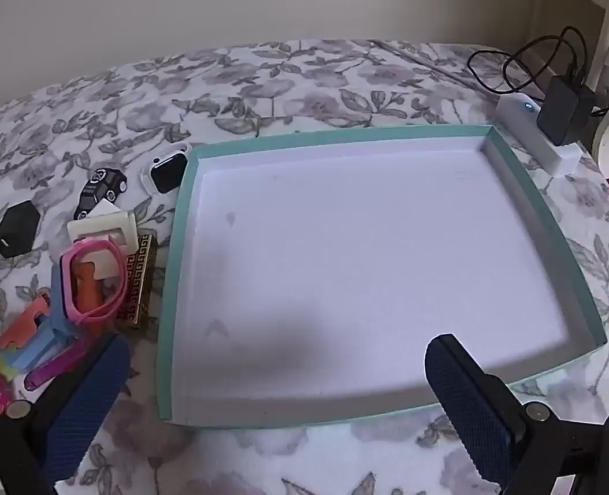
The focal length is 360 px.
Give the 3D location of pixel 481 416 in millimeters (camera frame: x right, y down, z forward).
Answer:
(44, 41, 72)

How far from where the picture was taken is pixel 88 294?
219mm

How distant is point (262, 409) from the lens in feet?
0.647

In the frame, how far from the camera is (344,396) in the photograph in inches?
7.88

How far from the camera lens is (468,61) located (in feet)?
1.458

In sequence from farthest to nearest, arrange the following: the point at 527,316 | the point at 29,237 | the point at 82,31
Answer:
the point at 82,31 → the point at 29,237 → the point at 527,316

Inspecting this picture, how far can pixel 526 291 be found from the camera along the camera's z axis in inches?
9.07

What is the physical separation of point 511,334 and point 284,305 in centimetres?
16.1

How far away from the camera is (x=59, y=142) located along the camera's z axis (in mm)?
378

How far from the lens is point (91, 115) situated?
16.35 inches

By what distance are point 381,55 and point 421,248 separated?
0.340 metres

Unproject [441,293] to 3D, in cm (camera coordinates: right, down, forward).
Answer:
(9.6, 3.2, 23.6)

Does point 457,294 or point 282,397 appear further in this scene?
point 457,294

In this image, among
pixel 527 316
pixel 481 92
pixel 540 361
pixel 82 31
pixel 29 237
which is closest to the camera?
pixel 540 361

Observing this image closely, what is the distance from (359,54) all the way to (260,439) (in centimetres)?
48.6

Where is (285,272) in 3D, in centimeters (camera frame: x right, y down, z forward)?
(-1.4, 1.8, 25.2)

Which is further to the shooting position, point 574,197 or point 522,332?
point 574,197

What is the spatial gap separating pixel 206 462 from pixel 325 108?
1.146ft

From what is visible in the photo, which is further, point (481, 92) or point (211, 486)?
point (481, 92)

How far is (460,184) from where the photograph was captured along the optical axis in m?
0.294

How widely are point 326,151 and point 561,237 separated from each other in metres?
0.217

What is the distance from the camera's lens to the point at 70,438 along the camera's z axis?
61mm

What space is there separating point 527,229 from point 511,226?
1.7 centimetres
